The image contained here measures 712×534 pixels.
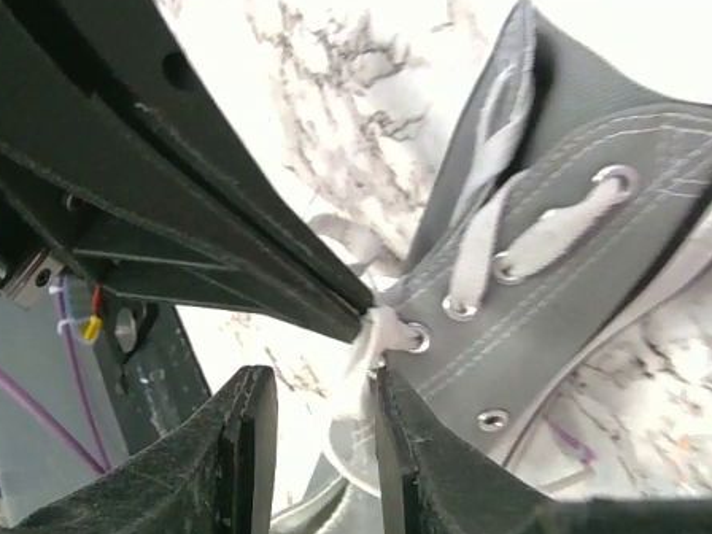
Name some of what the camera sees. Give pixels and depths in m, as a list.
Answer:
- shoe (577, 224): 0.166 m

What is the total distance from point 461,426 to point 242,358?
0.20m

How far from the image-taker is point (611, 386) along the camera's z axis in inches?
8.33

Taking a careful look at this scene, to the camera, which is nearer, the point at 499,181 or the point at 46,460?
the point at 499,181

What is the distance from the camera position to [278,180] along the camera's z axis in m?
0.34

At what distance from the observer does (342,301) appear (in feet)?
0.61

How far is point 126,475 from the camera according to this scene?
8.6cm

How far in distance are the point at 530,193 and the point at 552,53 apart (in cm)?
3.5

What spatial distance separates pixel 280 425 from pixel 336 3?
20.3 cm

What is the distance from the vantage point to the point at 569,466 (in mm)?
223

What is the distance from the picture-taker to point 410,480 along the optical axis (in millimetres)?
84

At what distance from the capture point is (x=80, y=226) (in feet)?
0.59

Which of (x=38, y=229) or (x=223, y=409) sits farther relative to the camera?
(x=38, y=229)

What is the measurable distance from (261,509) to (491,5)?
0.620ft

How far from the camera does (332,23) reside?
304 mm

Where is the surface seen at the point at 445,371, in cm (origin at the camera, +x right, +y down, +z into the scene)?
(2.4, 2.8, 18.8)

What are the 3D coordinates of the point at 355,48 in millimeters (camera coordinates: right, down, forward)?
(0, -92, 294)

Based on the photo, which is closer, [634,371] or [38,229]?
[38,229]
